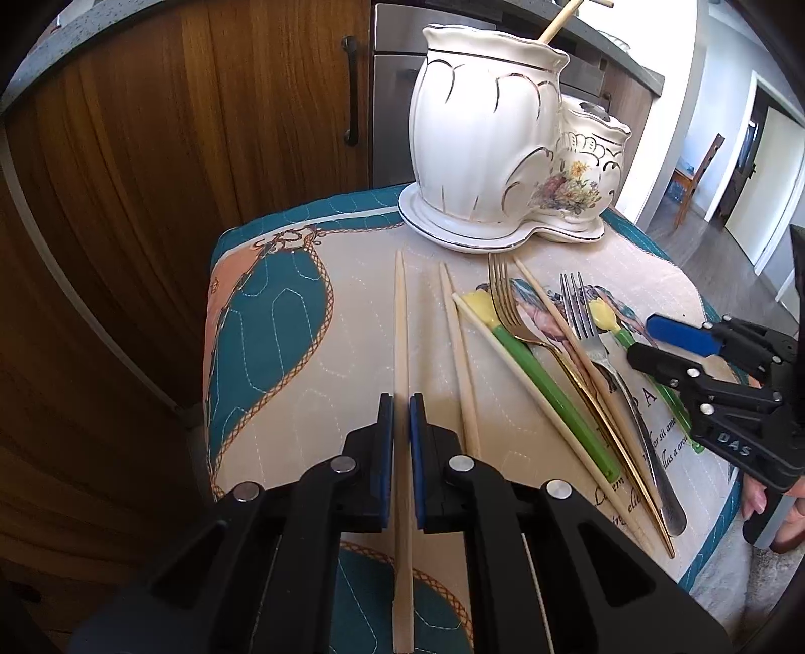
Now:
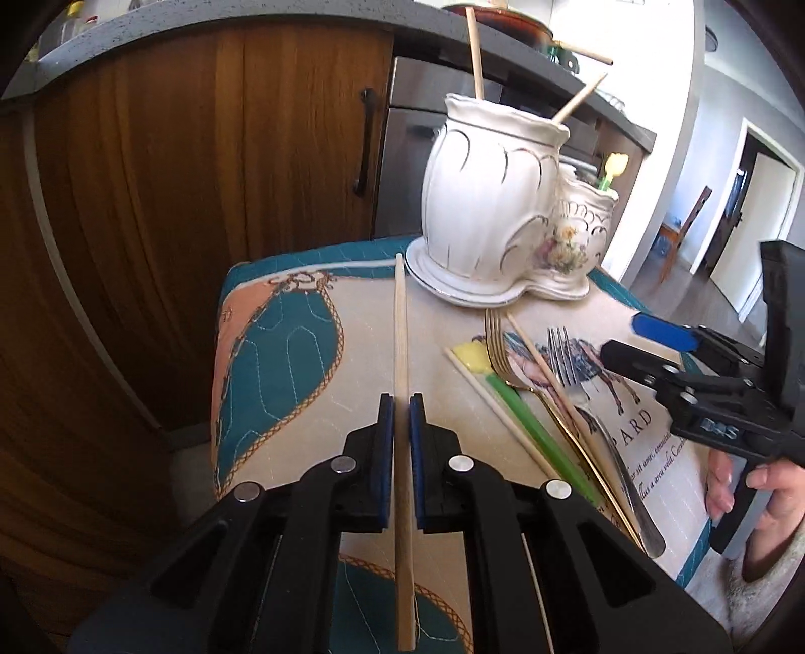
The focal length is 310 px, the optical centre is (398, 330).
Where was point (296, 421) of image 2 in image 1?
[282, 393]
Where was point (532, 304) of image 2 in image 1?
[541, 246]
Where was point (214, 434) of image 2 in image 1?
[205, 414]
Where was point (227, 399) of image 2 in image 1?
[214, 376]
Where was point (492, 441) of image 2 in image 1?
[501, 405]
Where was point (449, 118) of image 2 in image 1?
[430, 50]
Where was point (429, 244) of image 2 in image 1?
[422, 187]
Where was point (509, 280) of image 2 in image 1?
[514, 221]
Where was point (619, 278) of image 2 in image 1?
[634, 221]
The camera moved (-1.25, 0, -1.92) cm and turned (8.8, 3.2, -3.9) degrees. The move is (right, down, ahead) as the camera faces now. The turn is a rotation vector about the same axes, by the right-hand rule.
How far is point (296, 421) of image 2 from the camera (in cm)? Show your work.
In image 1: (282, 393)
Lens distortion: too large to triangulate
Depth by eye: about 14.9 cm
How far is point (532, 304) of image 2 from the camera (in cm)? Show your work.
In image 1: (541, 246)
Lens distortion: too large to triangulate
Depth by eye: about 25.7 cm
